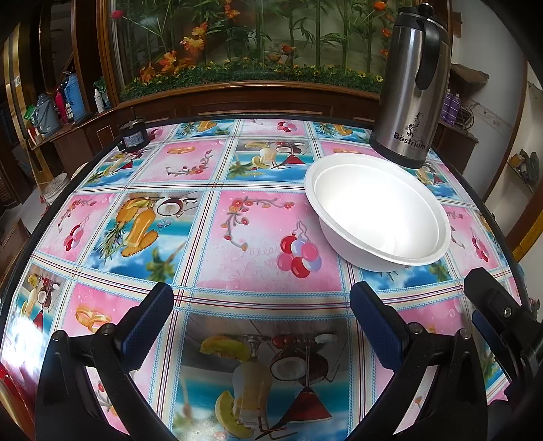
Which lies at a shorter distance from the camera: point [210, 79] or point [372, 227]? Answer: point [372, 227]
I want to know how far point [238, 343] is from the camera. Use metres. Answer: around 0.131m
how far away is point [410, 104] from point [372, 227]
Use metres. Answer: around 0.224m
Are the camera and point [410, 104] separated by more than 0.4m? (Y/N) Answer: N
What's the z-distance of point [197, 318] from the camera, in metres? Answer: around 0.143m
